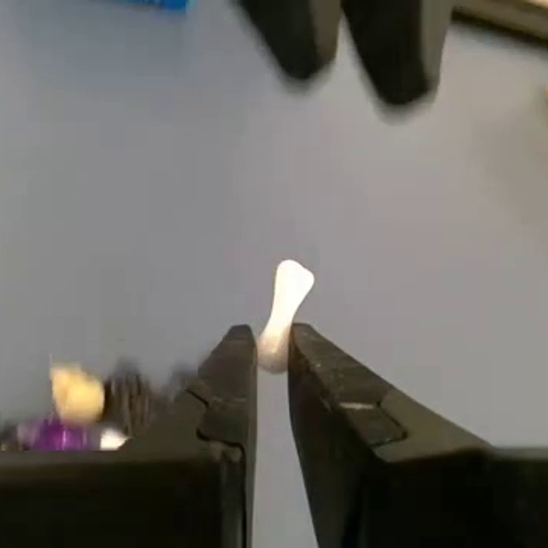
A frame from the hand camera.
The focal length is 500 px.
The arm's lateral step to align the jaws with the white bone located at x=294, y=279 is 0.6 cm right.
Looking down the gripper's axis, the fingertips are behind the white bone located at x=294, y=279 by 1.0 cm.
